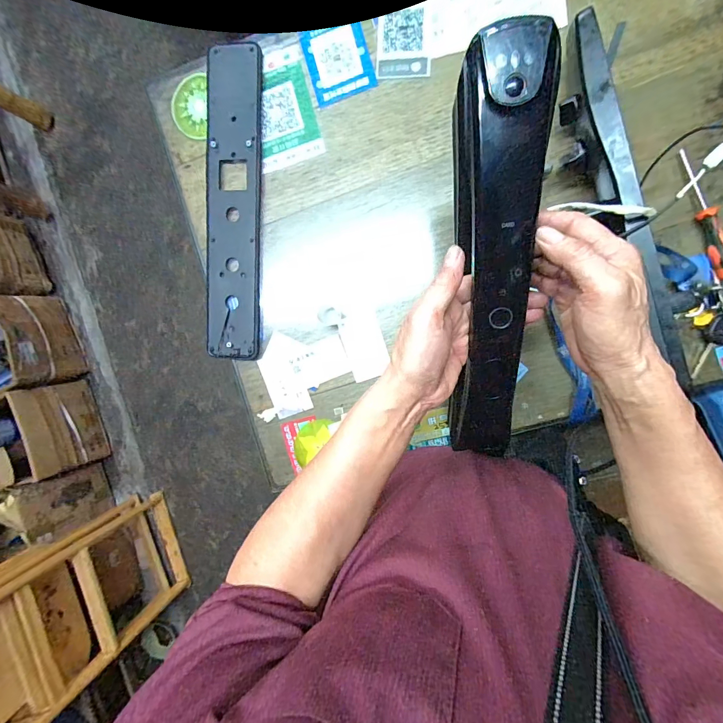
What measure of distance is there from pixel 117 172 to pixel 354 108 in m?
1.769

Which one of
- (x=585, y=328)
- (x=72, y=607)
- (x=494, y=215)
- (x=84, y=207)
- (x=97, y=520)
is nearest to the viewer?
(x=585, y=328)

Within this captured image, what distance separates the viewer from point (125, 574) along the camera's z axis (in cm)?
147.3

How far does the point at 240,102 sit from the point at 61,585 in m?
1.584

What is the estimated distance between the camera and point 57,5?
5.584ft

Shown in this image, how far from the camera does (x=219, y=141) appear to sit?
1.650ft

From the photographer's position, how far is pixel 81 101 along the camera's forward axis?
5.572 ft

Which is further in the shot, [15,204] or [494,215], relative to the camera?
[15,204]

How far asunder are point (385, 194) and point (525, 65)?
25.3 cm

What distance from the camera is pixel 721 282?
0.413 meters

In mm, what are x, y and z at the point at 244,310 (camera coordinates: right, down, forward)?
(-165, -73, 510)

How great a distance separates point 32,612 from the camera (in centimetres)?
109.5

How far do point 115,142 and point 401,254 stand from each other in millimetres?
1934

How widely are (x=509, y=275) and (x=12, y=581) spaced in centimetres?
158.8

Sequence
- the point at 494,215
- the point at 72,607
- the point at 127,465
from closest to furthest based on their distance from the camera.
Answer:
the point at 494,215
the point at 72,607
the point at 127,465

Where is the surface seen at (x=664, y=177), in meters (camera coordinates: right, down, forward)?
(0.365, -0.222, 0.435)

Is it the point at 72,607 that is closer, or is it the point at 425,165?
the point at 425,165

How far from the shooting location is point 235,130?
49.7 centimetres

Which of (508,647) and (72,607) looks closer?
(508,647)

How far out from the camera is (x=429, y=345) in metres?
0.277

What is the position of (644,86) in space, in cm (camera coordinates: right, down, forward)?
(35.1, -34.1, 44.8)

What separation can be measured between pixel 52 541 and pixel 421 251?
5.453 feet

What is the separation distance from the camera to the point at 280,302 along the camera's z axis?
50.6 cm
